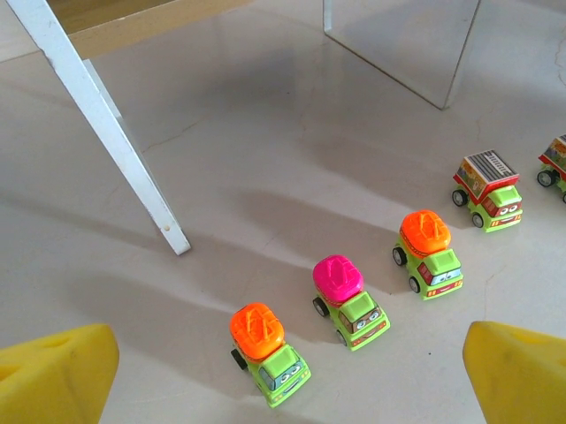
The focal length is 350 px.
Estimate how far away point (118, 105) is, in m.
0.388
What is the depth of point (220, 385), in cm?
20.6
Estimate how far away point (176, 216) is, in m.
0.286
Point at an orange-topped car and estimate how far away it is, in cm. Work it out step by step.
Position in the image: (421, 249)
Opposite edges: (411, 214), (438, 295)
Apparent size = sqrt((438 - 411)**2 + (295 - 214)**2) = 85 px
Physical size ~ 5.4 cm
Distance from the camera = focal length * physical size / apparent size = 350 * 5.4 / 85 = 22.2 cm
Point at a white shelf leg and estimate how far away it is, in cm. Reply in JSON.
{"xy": [46, 31], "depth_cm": 13.3}
